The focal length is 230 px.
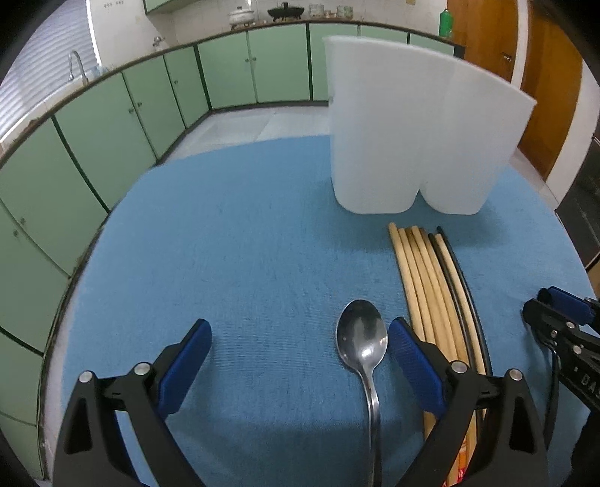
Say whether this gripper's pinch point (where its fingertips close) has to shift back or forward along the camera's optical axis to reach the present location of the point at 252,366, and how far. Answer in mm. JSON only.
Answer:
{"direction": "back", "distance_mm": 19}

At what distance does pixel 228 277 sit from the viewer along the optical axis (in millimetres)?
144

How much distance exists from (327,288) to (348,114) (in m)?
0.098

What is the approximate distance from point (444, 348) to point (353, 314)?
5.9 cm

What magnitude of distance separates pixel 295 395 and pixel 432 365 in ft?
0.225

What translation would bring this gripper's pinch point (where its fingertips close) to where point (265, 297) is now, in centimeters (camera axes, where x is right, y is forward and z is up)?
(-2.0, 0.5, 0.9)

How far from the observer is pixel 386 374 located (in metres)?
0.104

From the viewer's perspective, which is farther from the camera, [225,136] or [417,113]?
[225,136]

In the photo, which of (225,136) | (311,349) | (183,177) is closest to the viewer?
(311,349)

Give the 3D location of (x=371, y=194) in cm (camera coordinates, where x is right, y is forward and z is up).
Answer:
(4.7, 14.3, 3.9)

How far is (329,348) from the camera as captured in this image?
115 millimetres

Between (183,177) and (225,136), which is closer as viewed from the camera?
(183,177)

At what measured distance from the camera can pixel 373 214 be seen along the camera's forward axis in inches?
6.62

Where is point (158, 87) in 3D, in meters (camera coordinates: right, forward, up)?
(-0.890, 0.946, 1.052)

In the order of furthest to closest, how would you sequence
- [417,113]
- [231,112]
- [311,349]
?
[231,112], [311,349], [417,113]

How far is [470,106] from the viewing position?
0.257 feet

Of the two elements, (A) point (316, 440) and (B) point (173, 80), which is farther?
(B) point (173, 80)

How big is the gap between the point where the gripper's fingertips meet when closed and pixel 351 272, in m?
0.042

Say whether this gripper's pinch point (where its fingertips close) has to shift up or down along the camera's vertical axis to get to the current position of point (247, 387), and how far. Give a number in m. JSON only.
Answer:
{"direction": "down", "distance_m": 0.036}

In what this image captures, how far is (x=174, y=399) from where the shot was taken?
0.064 meters

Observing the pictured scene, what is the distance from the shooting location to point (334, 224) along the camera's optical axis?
0.164 m

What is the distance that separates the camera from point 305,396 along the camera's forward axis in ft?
0.333

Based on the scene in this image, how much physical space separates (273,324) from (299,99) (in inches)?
73.07

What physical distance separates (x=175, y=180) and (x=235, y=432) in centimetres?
24.0

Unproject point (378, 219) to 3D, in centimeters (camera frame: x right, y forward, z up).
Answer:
(6.0, 16.5, 2.6)

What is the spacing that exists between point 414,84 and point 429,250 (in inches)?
4.40

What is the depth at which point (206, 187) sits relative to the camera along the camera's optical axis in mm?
201
